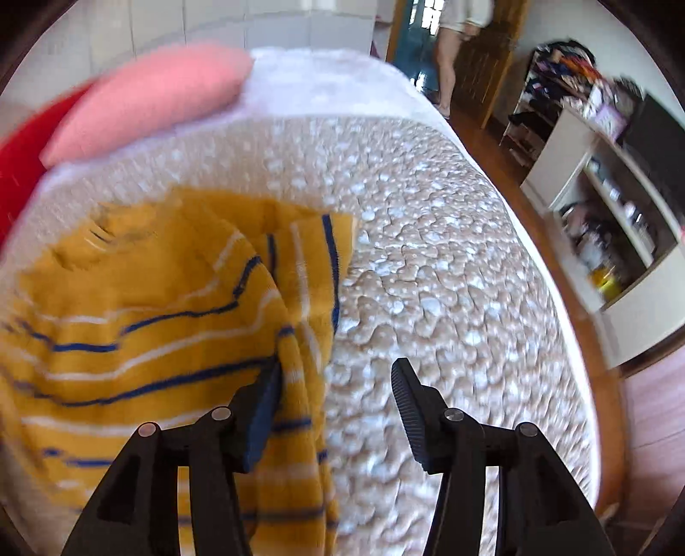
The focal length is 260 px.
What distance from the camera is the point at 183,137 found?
305 millimetres

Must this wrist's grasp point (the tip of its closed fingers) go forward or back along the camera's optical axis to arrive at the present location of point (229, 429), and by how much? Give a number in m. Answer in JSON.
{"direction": "back", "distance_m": 0.061}

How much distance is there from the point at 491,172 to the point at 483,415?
161.5 cm

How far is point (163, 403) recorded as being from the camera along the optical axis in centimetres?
11.4

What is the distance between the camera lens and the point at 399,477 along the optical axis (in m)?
0.121

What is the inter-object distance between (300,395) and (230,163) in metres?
0.270

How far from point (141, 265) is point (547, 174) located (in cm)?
167.5

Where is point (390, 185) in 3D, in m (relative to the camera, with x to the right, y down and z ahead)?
(0.052, -0.109, 0.244)

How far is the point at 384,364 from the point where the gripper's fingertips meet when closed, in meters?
0.039

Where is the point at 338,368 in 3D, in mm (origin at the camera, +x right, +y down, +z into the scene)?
(0, 44, 154)

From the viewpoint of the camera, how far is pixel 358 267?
0.191m

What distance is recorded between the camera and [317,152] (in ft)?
0.895

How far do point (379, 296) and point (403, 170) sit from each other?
166mm

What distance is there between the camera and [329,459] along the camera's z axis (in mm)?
126

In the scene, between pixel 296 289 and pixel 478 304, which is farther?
pixel 478 304

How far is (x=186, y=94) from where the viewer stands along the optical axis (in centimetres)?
23.7

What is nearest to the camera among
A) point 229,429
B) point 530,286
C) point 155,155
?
point 229,429

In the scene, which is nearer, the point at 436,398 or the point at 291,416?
the point at 436,398

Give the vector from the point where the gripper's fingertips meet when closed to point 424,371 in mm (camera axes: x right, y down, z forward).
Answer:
(53, 12, 25)

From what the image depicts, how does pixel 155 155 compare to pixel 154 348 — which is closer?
pixel 154 348

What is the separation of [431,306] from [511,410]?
98 mm

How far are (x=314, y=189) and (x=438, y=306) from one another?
15.5 cm

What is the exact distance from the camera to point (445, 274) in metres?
0.192

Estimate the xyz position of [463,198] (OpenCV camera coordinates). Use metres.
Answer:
(0.133, -0.102, 0.243)

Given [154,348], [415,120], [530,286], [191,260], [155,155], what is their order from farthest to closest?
[415,120]
[155,155]
[530,286]
[191,260]
[154,348]

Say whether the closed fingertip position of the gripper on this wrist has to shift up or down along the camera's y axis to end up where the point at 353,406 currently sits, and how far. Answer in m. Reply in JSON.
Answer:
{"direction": "down", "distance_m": 0.028}

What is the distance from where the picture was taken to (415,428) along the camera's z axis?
0.079 metres
